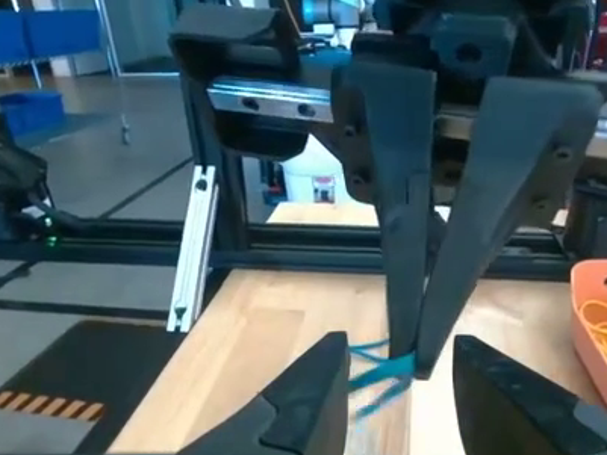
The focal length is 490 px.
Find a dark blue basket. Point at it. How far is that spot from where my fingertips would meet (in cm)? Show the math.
Where the fingertips would meet: at (405, 353), depth ~ 10.9 cm
Dark blue basket: at (34, 114), depth ~ 322.9 cm
Ahead = object depth - fingertip depth = 322.9 - 10.9 = 312.0 cm
Right of the fingertips ~ -216.2 cm
Down from the fingertips ~ -105.8 cm
Distance = sqrt(ahead**2 + right**2 + down**2) = sqrt(312.0**2 + (-216.2)**2 + (-105.8)**2) = 394.1 cm
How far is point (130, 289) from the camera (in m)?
2.033
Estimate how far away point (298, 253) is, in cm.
49.3
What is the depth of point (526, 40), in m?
0.139
